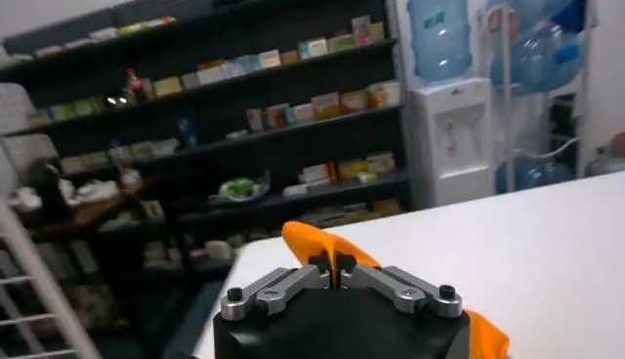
Estimate how far the spot at [604, 84] lies from the spot at [517, 169] in the physical scene.
0.71 m
quick q: the spot at [506, 116] under 3 m from the cam? Write 1 for yes and 0 for no.
1
Based on this photo, what's the distance between the spot at [423, 275] and the spot at [506, 116]?
1.42 m
